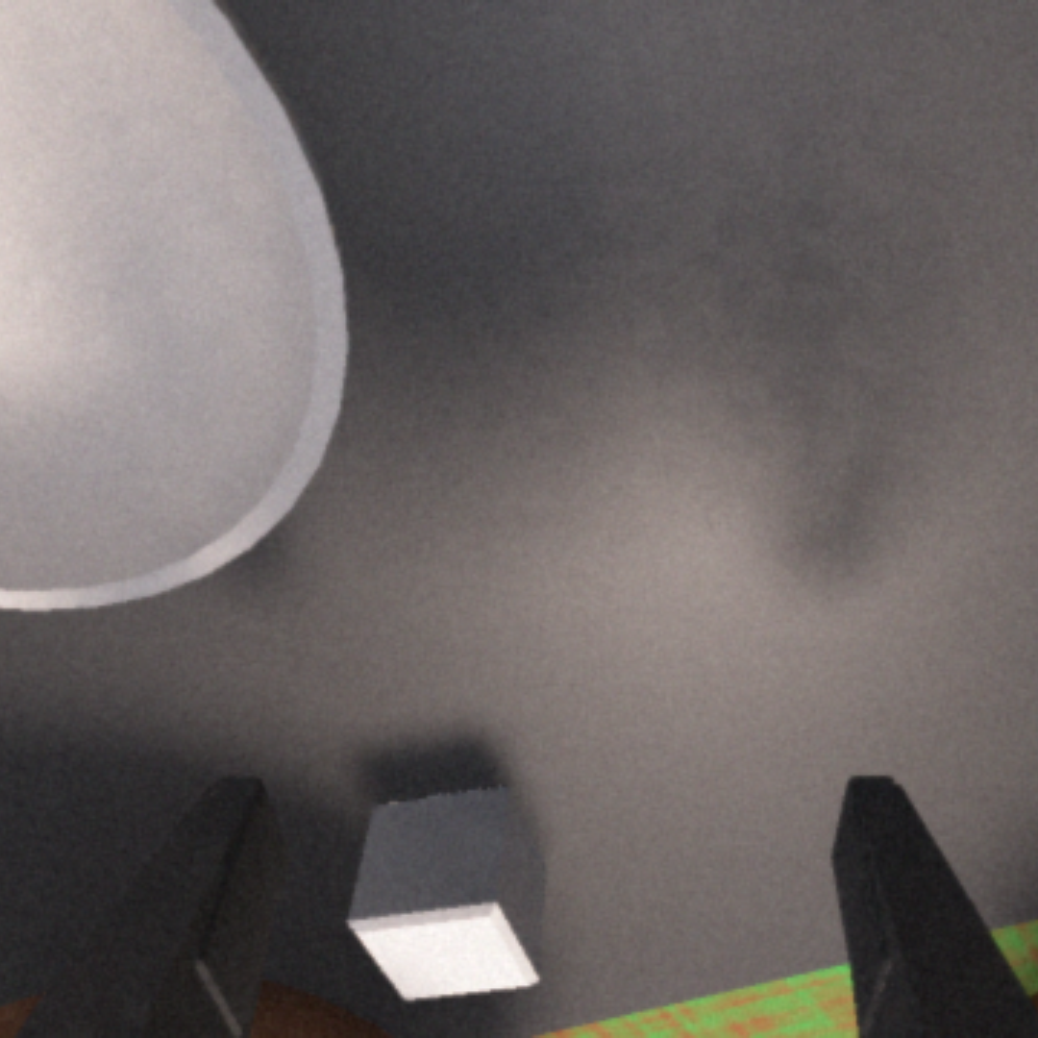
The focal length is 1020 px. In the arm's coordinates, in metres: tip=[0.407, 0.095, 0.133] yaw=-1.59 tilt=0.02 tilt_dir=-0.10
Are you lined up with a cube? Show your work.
Cube: pixel (451, 895)
Spot straight below the gripper: (568, 641)
Gap right in the picture: about -0.020 m
Gap up in the picture: about -0.037 m
Picture right, in the arm's axes = (cos(yaw), sin(yaw)) = (cos(-1.59), sin(-1.59)) = (-0.019, -1.000)
Picture up, in the arm's axes = (-sin(yaw), cos(yaw)) = (1.000, -0.019)
Move = gap right * picture right + gap up * picture up = -0.020 * (-0.019, -1.000) + (-0.037) * (1.000, -0.019) = (-0.037, 0.021) m
Target = tip + move = (0.407, 0.095) + (-0.037, 0.021) = (0.370, 0.116) m
Distance to move = sqrt((-0.037)^2 + 0.021^2) = 0.043 m
Lined up (within 0.02 m)? 0.043 >= 0.02, so no
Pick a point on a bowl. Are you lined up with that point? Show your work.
Bowl: pixel (7, 292)
Spot straight below the gripper: (568, 641)
Gap right in the picture: about -0.064 m
Gap up in the picture: about 0.064 m
Picture right, in the arm's axes = (cos(yaw), sin(yaw)) = (cos(-1.59), sin(-1.59)) = (-0.019, -1.000)
Picture up, in the arm's axes = (-sin(yaw), cos(yaw)) = (1.000, -0.019)
Move = gap right * picture right + gap up * picture up = -0.064 * (-0.019, -1.000) + 0.064 * (1.000, -0.019) = (0.065, 0.063) m
Target = tip + move = (0.407, 0.095) + (0.065, 0.063) = (0.472, 0.158) m
Distance to move = sqrt(0.065^2 + 0.063^2) = 0.091 m
Lined up (within 0.02 m)? 0.091 >= 0.02, so no
